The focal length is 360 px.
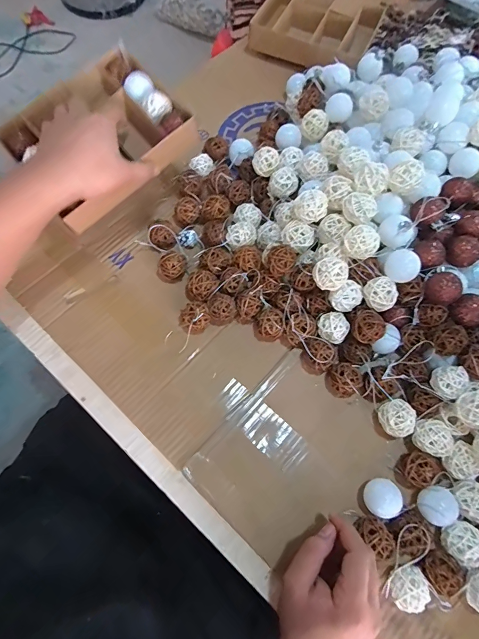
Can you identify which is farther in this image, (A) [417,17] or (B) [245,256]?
(A) [417,17]

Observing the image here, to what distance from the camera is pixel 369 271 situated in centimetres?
43.4

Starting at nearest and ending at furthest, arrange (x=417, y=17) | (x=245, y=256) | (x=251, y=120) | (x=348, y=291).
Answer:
(x=348, y=291), (x=245, y=256), (x=251, y=120), (x=417, y=17)

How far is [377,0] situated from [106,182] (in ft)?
2.42

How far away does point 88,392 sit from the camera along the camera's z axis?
0.44 meters

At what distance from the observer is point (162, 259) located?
472mm

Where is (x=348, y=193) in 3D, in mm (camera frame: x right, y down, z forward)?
(136, -157, 443)

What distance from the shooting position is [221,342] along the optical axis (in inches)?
18.39

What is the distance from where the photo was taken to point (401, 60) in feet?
1.96

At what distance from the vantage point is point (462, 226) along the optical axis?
1.415 ft

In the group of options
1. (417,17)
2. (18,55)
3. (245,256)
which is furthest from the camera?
(18,55)

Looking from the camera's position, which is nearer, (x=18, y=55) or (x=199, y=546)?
(x=199, y=546)

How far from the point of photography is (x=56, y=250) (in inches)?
19.70

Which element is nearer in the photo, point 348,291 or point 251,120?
point 348,291

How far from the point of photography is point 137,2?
1797 mm

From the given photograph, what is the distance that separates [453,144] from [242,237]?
12.45 inches

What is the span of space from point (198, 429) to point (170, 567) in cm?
16.8

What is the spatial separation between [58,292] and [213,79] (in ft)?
1.69

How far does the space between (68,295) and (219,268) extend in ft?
0.67

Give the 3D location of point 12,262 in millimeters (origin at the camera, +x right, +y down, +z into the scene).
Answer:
(-231, -58, 362)

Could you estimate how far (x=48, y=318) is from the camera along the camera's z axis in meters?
0.47

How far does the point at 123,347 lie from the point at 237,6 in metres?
0.97

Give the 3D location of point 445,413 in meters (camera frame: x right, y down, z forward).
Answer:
(0.242, 0.110, 0.418)
